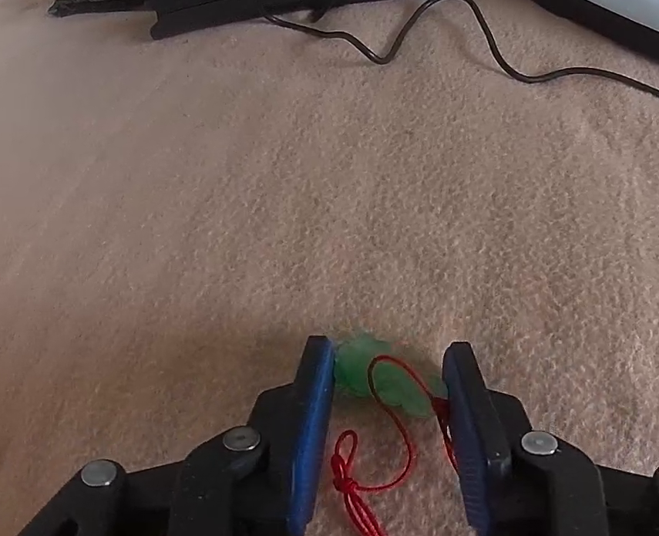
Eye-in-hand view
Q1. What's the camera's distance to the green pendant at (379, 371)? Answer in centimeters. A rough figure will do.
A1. Estimated at 13 centimeters.

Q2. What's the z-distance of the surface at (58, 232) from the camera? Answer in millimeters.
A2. It's about 180 millimeters away.

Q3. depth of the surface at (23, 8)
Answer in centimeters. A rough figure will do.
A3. About 36 centimeters.

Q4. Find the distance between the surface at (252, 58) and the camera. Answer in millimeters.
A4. Roughly 230 millimeters from the viewpoint.

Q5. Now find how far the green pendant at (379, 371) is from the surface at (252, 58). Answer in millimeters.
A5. About 180 millimeters, straight-line.

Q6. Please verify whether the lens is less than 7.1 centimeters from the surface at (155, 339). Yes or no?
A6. No

